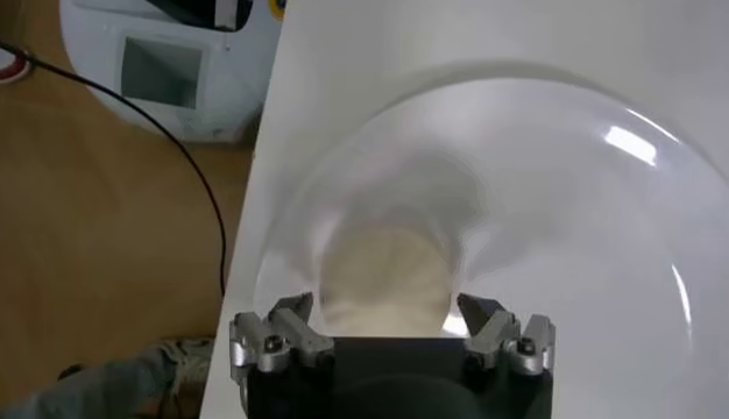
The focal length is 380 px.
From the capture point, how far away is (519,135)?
0.24 meters

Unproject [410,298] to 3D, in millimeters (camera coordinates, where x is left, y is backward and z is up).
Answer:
(-28, -229, -54)

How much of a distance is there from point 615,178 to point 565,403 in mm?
149

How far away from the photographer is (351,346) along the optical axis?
0.16 metres

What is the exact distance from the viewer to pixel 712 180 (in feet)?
0.74

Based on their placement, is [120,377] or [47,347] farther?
[47,347]

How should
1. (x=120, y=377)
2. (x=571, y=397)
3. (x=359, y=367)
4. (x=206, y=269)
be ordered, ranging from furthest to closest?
(x=206, y=269) > (x=120, y=377) > (x=571, y=397) > (x=359, y=367)

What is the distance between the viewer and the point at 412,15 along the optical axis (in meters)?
0.26

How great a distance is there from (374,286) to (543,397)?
0.11 meters

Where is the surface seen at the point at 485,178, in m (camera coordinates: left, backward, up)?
(-0.079, -0.247, 0.020)

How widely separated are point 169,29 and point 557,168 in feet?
2.68

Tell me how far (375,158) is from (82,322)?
3.912 ft

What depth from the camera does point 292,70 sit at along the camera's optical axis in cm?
26.7

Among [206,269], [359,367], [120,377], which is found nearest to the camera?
[359,367]

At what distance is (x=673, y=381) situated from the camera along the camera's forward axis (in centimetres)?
24.2

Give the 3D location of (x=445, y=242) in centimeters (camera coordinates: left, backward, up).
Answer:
(-5.3, -25.0, -2.2)

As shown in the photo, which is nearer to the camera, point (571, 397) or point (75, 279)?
point (571, 397)

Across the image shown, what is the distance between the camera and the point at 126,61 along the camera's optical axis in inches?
31.45

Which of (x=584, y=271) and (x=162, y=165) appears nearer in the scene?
(x=584, y=271)

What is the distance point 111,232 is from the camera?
1063 millimetres

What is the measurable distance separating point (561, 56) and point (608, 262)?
0.14 meters

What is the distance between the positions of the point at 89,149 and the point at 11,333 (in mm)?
558

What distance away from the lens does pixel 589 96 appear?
229mm
